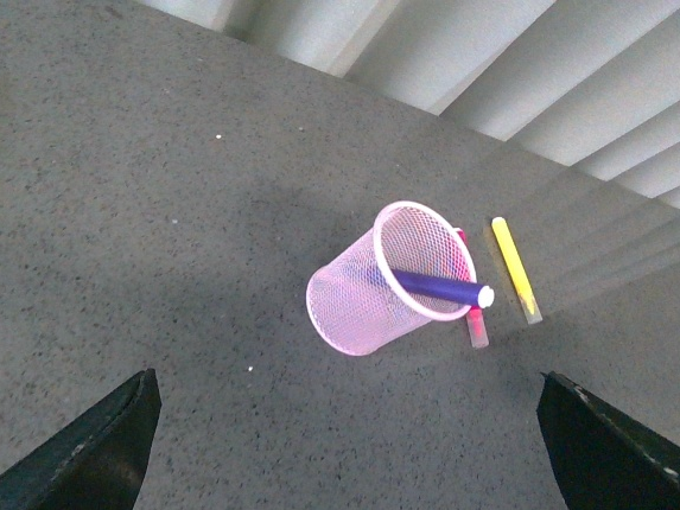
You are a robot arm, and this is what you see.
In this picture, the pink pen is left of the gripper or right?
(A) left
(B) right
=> B
